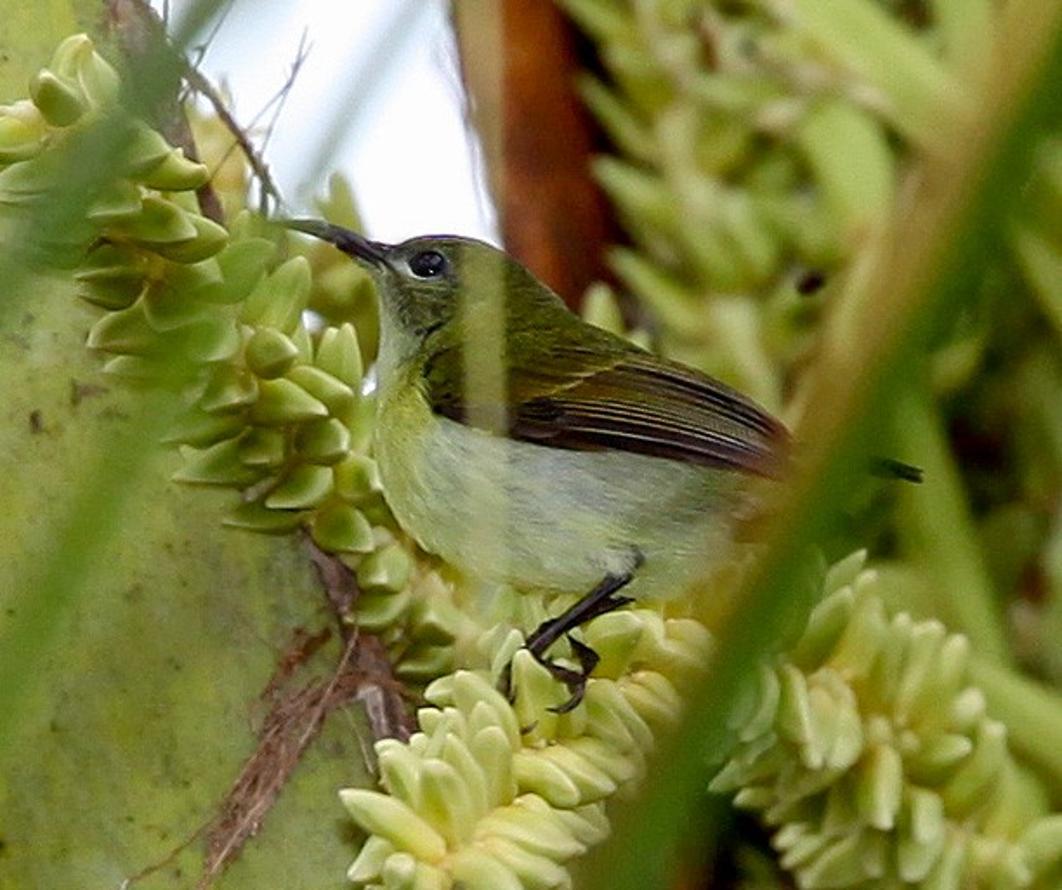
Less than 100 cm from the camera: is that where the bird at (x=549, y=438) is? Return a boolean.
true
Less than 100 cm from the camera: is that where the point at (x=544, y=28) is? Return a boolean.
true
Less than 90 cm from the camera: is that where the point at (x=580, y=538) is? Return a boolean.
true
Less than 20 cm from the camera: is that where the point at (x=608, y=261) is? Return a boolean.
false
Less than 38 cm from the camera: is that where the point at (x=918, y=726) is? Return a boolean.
true
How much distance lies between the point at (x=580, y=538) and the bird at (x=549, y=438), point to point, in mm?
21 mm
